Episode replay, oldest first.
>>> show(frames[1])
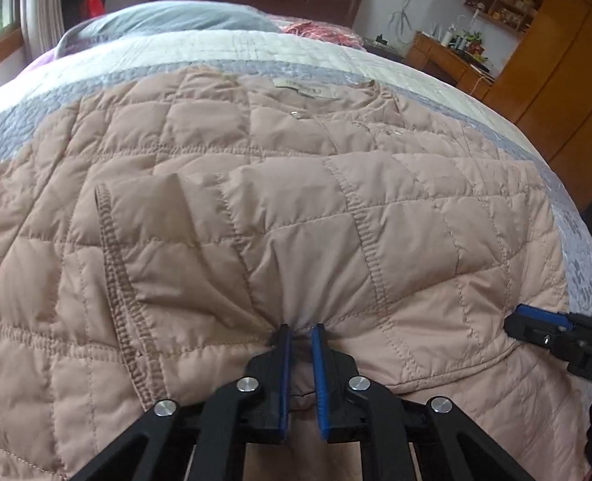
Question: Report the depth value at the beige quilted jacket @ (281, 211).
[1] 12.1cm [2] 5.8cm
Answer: [1]

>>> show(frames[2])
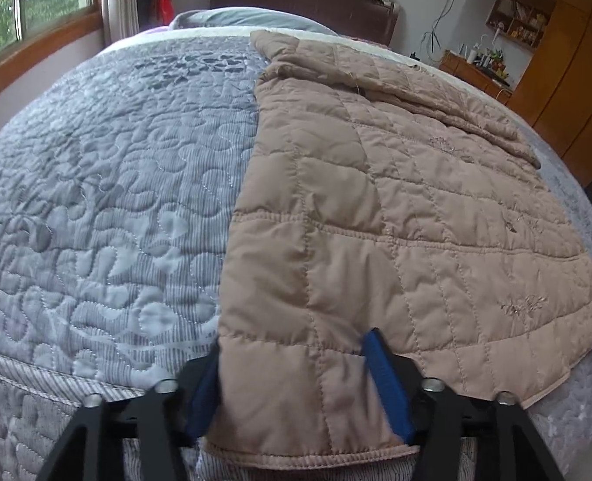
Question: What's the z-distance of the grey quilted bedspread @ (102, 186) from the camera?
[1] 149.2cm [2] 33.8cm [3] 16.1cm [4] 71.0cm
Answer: [3]

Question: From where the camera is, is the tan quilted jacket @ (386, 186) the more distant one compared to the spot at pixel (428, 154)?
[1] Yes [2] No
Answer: [2]

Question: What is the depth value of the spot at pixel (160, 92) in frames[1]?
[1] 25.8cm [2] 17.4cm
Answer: [2]

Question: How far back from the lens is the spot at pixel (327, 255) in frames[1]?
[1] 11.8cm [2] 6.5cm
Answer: [1]

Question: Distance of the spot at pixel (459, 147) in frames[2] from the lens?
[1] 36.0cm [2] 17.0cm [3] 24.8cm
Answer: [3]

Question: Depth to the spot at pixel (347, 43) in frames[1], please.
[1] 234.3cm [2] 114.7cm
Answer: [2]

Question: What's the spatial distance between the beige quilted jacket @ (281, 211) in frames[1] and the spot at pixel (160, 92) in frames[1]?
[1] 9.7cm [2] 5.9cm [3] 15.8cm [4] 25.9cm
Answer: [3]

